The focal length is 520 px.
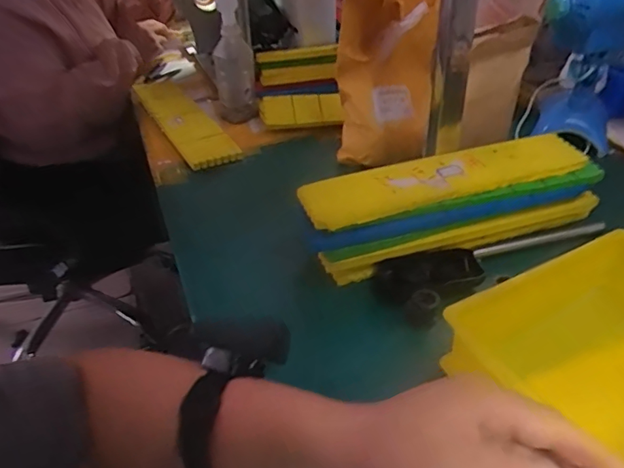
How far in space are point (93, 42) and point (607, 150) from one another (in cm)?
96.7

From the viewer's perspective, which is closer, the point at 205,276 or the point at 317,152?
the point at 205,276

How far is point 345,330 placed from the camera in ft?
1.864

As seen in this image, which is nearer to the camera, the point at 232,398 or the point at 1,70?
the point at 232,398

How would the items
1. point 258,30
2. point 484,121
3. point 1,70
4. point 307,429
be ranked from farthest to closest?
point 258,30
point 1,70
point 484,121
point 307,429

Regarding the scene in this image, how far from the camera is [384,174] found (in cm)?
59.7

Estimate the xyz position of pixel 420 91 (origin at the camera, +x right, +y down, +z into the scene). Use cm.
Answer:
(16.0, -21.1, 76.7)

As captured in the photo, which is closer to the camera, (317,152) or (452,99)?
(452,99)

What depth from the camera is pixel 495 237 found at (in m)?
0.618

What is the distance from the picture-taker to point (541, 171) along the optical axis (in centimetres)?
61.1

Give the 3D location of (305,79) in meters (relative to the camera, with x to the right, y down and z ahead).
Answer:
(-0.012, -0.276, 0.925)

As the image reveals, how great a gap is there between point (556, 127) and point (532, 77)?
0.154 m

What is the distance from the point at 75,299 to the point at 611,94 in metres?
1.337

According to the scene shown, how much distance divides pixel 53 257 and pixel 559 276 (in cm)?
98.2

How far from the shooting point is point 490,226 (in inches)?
23.83

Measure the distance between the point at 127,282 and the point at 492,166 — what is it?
1255 millimetres

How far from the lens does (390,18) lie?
694 millimetres

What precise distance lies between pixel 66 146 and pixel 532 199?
0.853 metres

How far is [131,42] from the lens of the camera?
1.038 meters

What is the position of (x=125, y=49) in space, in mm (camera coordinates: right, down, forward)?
(-357, -353, 991)

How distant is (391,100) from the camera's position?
726mm

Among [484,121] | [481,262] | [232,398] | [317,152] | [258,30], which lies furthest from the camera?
[258,30]

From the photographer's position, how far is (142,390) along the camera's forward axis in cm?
39.2
